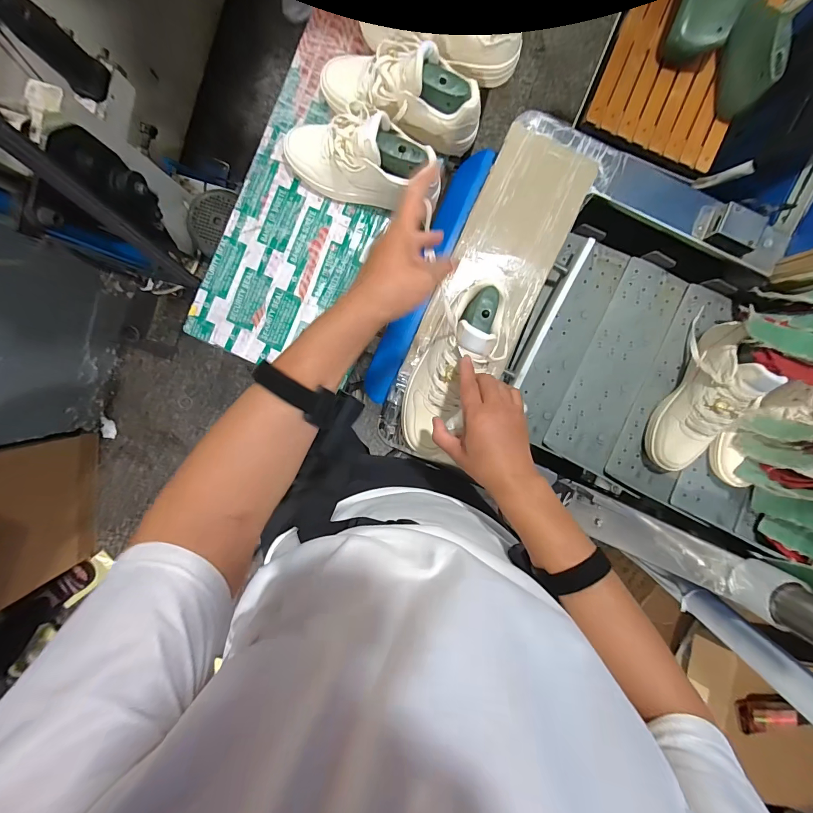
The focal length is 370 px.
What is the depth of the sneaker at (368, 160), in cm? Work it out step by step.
Edge pixels: (282, 158), (436, 158)
Real size across the view ≈ 25.4 cm
Apparent size = 436 - 282 = 154 px
Depth = focal length * real size / apparent size = 370 * 25.4 / 154 = 61.0 cm
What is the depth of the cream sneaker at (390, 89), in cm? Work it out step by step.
Edge pixels: (325, 64), (479, 126)
Real size across the view ≈ 26.3 cm
Apparent size = sqrt((479 - 325)^2 + (126 - 64)^2) = 166 px
Depth = focal length * real size / apparent size = 370 * 26.3 / 166 = 58.6 cm
